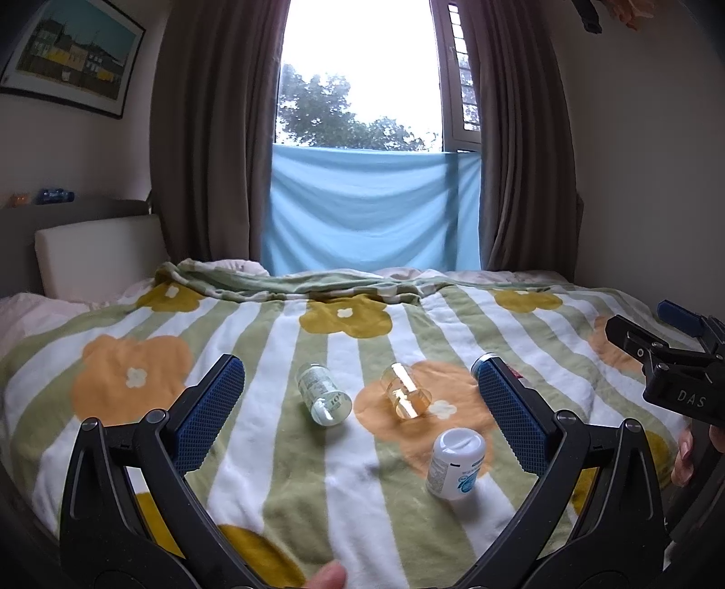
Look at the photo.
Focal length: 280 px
the blanket at pixel (281, 354) distance from lens: 553 mm
the cup at pixel (406, 394) depth (from camera): 396 mm
the point at (325, 437) camera depth: 344 mm
the point at (306, 501) camera depth: 228 mm
the point at (258, 427) vs the point at (314, 90) farther: the point at (314, 90)
